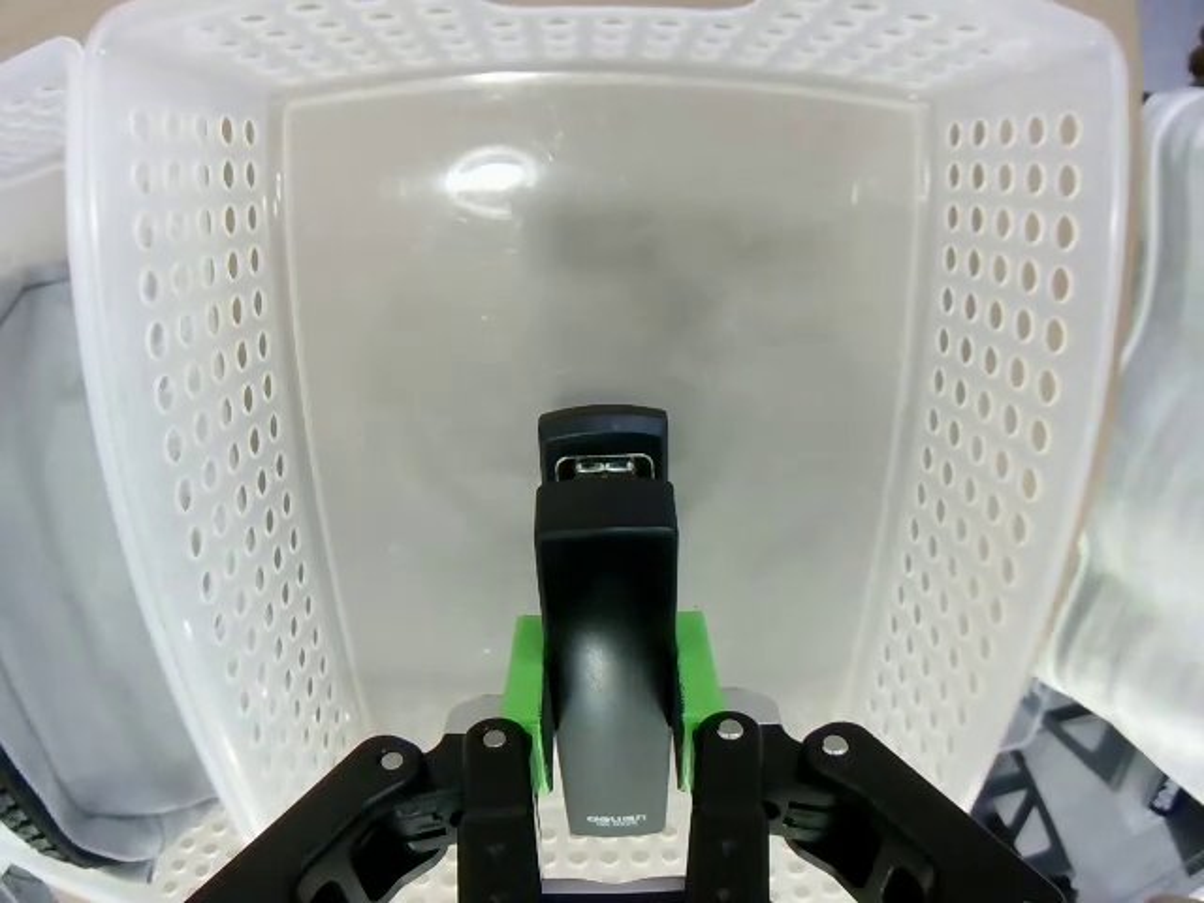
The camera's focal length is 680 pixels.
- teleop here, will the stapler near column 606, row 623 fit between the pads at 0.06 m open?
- yep
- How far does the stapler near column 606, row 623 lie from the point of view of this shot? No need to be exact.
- 13 cm
